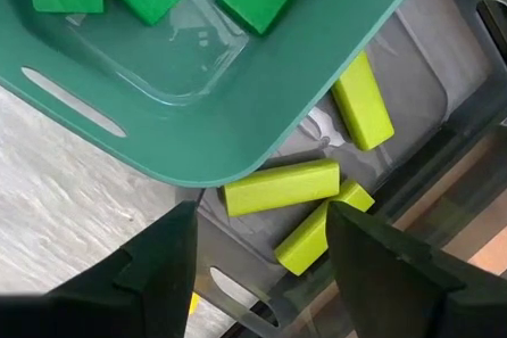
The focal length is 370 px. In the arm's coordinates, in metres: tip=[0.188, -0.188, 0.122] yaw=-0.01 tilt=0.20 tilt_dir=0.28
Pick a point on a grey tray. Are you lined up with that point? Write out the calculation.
Grey tray: at (426, 90)
Where the gripper would land: (222, 162)
Error right in the image: about 0.161 m
Error up in the image: about 0.018 m
Image right, in the arm's axes = (cos(yaw), sin(yaw)) = (cos(-0.01), sin(-0.01)) = (1.000, -0.010)
Image up, in the arm's axes = (-sin(yaw), cos(yaw)) = (0.010, 1.000)
Move = error right * image right + error up * image up = 0.161 * (1.000, -0.010) + 0.018 * (0.010, 1.000) = (0.161, 0.016) m
New position = tip + move = (0.188, -0.188) + (0.161, 0.016) = (0.349, -0.172) m
Length of the move = sqrt(0.161^2 + 0.016^2) = 0.162 m
Lined up (within 0.02 m)? 0.162 >= 0.02, so no
